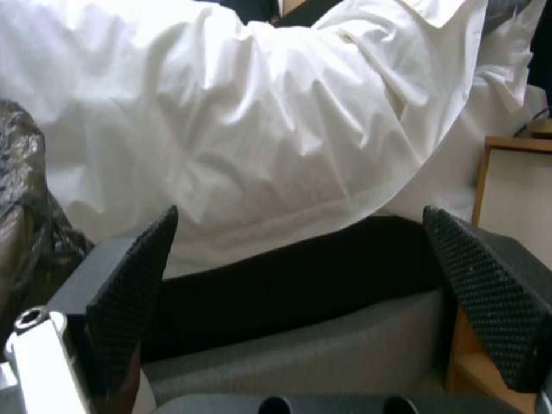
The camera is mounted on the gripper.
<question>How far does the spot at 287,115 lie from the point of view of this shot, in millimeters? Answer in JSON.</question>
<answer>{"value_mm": 376}</answer>
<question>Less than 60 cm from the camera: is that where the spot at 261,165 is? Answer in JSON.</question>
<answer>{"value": true}</answer>
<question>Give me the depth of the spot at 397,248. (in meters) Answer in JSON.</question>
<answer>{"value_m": 0.584}</answer>
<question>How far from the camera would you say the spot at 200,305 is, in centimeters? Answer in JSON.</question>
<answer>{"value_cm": 44.6}</answer>
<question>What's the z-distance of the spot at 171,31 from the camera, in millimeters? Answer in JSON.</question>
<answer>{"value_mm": 317}</answer>
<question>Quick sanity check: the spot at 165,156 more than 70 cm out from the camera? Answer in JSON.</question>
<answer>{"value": false}</answer>
